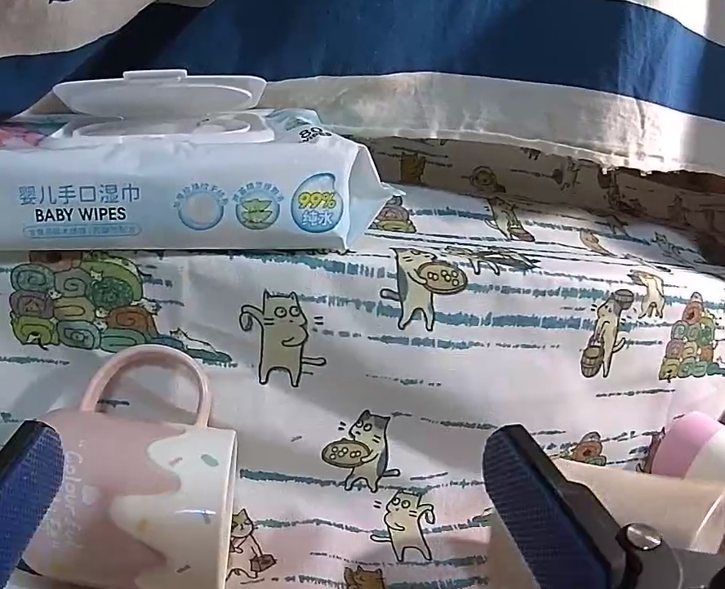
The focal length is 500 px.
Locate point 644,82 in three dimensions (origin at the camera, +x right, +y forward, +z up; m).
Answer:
(0.193, 0.272, 0.134)

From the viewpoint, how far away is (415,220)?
0.327 meters

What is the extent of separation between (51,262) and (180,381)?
0.276 ft

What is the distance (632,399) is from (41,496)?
0.338m

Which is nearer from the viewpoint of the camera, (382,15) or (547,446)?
(382,15)

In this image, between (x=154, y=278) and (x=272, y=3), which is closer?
(x=154, y=278)

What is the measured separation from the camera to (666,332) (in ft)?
0.982

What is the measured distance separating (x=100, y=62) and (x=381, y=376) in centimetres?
23.5

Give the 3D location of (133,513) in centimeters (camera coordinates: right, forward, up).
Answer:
(-8.1, 15.8, -8.2)

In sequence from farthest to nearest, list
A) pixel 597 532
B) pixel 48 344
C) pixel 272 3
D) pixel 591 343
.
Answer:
pixel 591 343
pixel 272 3
pixel 48 344
pixel 597 532

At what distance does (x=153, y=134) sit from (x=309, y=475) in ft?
0.627

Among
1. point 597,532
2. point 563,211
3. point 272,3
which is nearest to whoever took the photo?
point 597,532

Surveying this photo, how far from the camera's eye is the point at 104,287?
0.679 ft

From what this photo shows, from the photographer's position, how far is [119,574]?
0.157 meters

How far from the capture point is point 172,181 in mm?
187

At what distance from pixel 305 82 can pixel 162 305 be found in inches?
6.04

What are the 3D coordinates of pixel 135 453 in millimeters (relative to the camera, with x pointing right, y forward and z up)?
(-86, 174, -63)

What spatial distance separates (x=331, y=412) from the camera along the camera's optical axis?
0.257m

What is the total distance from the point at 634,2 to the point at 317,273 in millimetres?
272

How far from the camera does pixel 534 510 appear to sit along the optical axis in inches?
3.61

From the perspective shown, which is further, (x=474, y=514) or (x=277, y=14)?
(x=474, y=514)

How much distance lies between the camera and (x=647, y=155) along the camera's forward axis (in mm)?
298

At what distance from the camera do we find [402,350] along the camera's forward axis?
246mm
